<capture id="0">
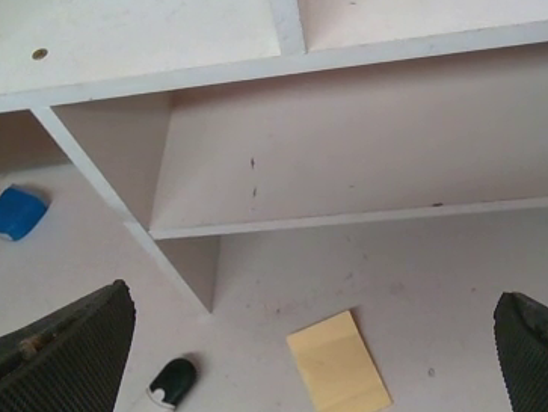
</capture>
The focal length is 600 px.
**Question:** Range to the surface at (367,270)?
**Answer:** 18.5 in.

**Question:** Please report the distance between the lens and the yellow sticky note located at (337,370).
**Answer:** 16.7 in.

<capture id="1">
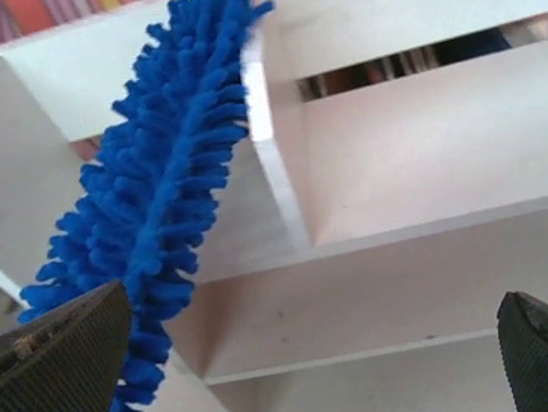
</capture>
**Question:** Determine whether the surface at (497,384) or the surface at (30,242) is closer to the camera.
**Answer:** The surface at (30,242).

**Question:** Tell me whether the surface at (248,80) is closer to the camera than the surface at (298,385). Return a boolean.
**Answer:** True

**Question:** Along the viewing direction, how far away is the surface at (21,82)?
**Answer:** 17.4 in.

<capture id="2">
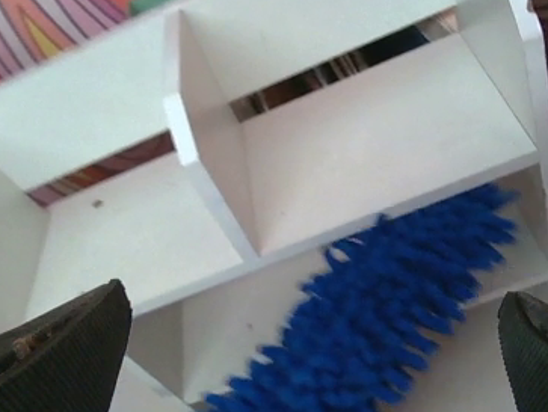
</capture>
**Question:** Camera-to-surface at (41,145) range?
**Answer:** 18.6 in.

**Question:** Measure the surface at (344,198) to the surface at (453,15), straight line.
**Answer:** 7.5 in.

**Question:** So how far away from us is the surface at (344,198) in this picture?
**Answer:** 15.1 in.

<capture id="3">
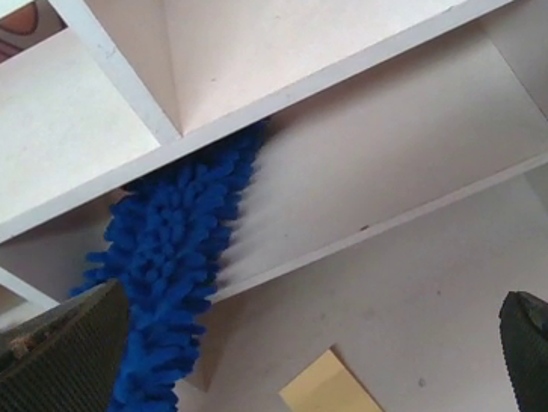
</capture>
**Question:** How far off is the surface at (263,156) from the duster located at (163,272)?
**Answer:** 4.9 in.

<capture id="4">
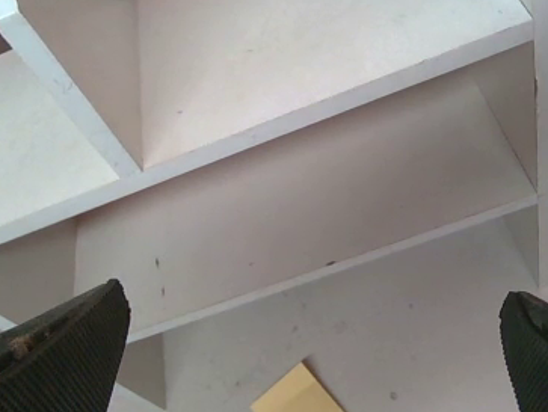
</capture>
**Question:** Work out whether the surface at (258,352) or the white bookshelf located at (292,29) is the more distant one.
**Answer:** The surface at (258,352).

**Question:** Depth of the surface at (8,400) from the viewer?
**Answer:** 3.7 in.

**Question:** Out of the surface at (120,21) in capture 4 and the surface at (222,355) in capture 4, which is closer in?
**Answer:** The surface at (120,21) in capture 4.

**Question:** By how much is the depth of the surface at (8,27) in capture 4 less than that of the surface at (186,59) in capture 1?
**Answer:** 3.7 in.

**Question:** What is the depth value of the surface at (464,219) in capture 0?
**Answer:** 18.7 in.

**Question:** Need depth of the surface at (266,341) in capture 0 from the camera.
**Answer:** 18.0 in.

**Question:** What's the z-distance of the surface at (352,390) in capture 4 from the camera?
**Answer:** 17.2 in.

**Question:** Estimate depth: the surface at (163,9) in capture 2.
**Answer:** 16.0 in.

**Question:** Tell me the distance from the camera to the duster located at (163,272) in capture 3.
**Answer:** 14.2 in.

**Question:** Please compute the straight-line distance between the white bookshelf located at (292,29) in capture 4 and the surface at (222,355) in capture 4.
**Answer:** 11.6 in.

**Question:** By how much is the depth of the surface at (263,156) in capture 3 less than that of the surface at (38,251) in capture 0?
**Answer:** 5.1 in.

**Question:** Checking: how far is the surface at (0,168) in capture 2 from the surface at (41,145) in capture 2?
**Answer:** 1.6 in.

